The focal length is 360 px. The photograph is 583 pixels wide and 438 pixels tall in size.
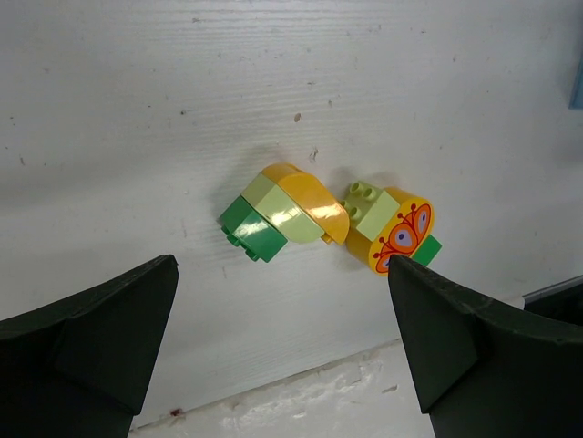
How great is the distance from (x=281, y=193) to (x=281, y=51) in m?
0.09

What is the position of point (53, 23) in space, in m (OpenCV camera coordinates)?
(-0.115, -0.096, 0.168)

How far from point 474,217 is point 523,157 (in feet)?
0.23

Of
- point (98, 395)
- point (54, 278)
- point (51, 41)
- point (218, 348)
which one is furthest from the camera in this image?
point (218, 348)

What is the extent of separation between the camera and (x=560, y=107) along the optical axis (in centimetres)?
31.4

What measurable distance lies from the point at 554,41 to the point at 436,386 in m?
0.32

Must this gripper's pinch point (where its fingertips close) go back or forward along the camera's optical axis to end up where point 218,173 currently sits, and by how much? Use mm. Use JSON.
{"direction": "forward", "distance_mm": 71}

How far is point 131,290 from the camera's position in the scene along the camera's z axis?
0.11 m

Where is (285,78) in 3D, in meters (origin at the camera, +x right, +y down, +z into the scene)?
(-0.005, -0.089, 0.217)

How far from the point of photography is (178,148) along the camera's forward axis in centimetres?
20.8

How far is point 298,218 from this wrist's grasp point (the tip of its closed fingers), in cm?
6.9

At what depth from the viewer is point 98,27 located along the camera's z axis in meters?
0.17

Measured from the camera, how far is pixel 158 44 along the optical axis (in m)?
0.19

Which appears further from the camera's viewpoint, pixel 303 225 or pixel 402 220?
pixel 402 220

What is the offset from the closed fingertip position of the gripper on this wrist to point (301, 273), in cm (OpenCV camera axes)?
(1.2, 2.1, 11.9)

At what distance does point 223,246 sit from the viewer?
238mm

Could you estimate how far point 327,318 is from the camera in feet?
0.96

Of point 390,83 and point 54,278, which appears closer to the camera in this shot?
point 54,278

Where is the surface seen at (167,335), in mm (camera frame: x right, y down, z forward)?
(-87, 76, 243)

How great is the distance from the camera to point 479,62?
0.27 meters

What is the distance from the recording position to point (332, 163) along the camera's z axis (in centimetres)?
24.8

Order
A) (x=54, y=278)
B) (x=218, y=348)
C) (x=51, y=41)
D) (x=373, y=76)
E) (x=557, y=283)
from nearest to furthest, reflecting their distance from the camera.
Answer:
(x=51, y=41)
(x=54, y=278)
(x=373, y=76)
(x=218, y=348)
(x=557, y=283)

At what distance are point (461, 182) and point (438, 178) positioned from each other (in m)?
0.03

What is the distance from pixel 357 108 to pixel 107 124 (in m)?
0.15

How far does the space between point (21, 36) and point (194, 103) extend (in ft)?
0.27

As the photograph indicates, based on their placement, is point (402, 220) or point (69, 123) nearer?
point (69, 123)

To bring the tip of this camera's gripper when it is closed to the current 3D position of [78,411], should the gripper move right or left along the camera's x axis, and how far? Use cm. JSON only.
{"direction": "left", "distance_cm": 4.6}
